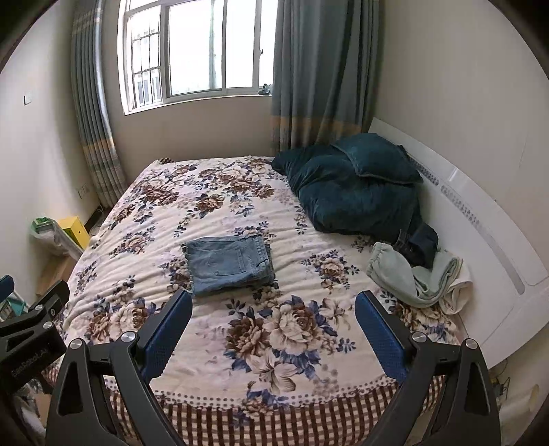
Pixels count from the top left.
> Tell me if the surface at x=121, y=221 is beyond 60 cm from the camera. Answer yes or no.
yes
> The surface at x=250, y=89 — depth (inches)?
57.5 in
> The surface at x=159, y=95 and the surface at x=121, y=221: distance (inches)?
51.9 in
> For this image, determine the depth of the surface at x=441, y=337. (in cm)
54.0 cm
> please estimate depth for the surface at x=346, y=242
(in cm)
92.5 cm
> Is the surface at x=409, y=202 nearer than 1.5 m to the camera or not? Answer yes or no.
yes
